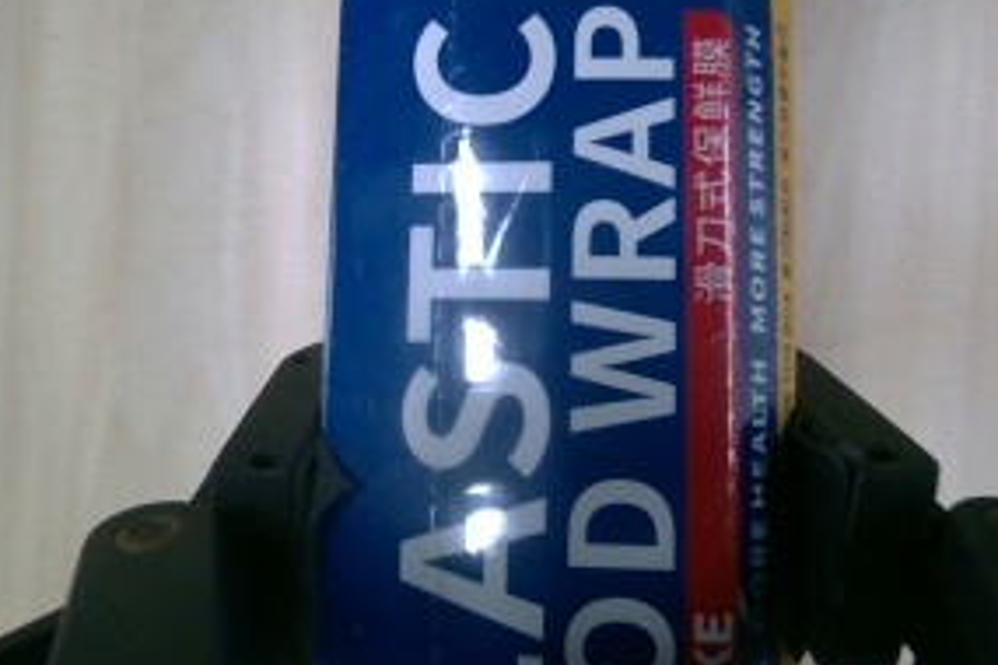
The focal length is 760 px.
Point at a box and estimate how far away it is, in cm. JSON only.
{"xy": [562, 369], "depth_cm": 7.9}
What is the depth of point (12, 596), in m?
0.211
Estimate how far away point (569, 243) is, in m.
0.080
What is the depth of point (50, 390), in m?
0.211
